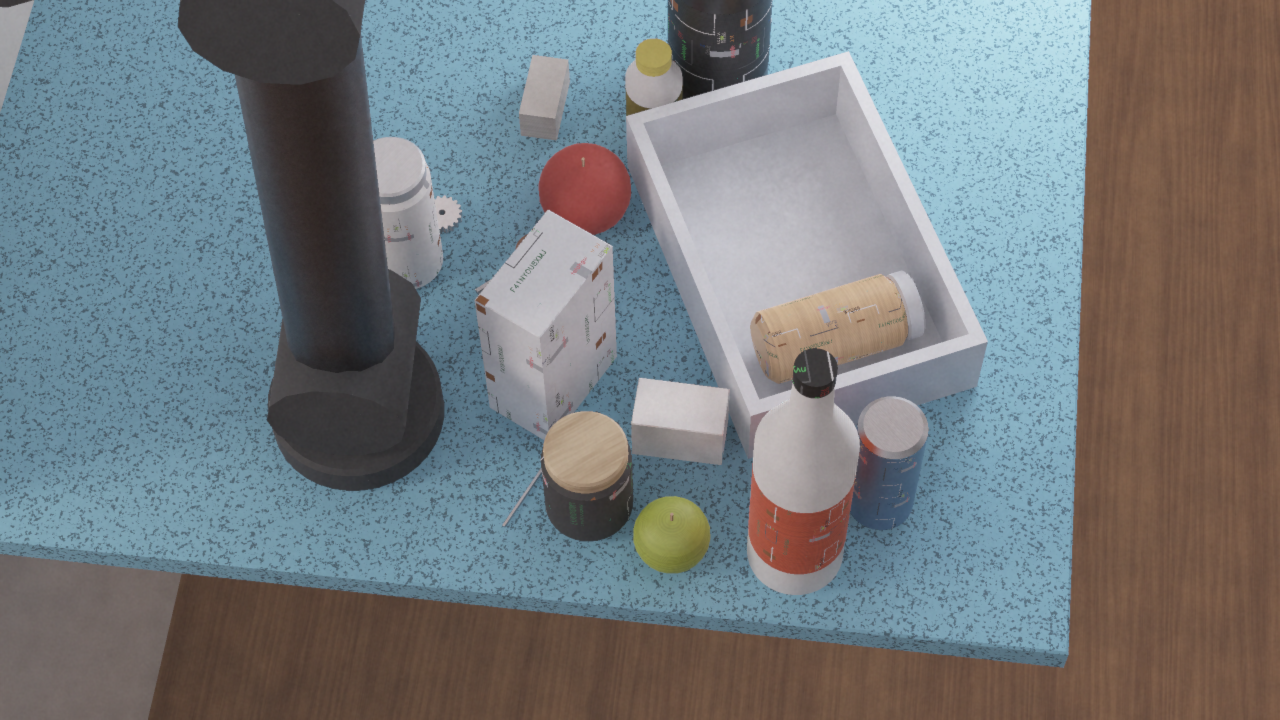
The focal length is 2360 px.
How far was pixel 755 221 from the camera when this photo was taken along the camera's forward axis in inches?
79.21

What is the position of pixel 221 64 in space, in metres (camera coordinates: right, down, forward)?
(-0.250, -0.176, 1.410)

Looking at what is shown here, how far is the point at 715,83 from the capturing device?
2.013 m

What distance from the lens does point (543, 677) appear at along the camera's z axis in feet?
9.190

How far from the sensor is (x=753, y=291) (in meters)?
1.978

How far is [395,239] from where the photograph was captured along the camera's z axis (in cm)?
190.8

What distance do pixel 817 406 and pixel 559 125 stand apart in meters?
0.535

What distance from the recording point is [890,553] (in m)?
1.865

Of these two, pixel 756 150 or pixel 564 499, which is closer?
pixel 564 499

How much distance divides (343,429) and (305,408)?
0.134 ft

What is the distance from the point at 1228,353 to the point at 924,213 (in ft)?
3.927

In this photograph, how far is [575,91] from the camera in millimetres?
2083

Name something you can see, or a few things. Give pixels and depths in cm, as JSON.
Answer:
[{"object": "box", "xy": [680, 421], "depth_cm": 186.3}]

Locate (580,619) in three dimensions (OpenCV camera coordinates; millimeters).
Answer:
(-71, 312, 2837)

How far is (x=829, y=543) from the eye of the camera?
1779 mm

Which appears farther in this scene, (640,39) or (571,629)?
(571,629)

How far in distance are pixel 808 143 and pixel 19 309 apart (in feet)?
2.249
